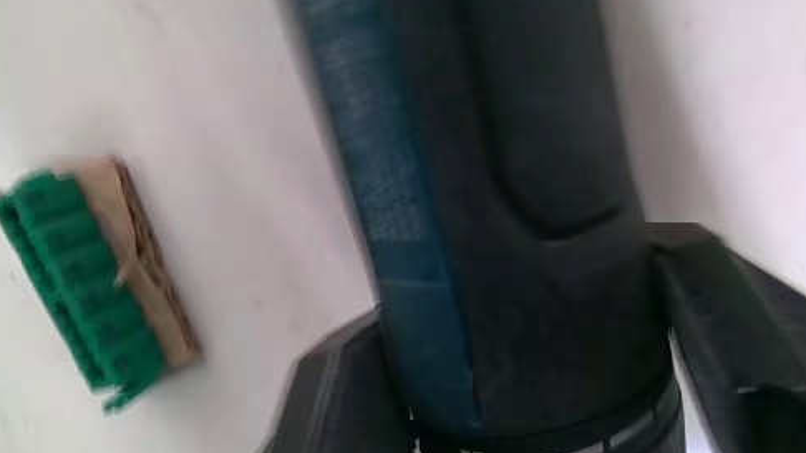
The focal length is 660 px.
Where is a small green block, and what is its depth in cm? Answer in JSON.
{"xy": [50, 226], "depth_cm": 14.2}
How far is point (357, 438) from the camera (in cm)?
7.4
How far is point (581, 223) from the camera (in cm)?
7.5
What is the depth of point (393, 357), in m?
0.08
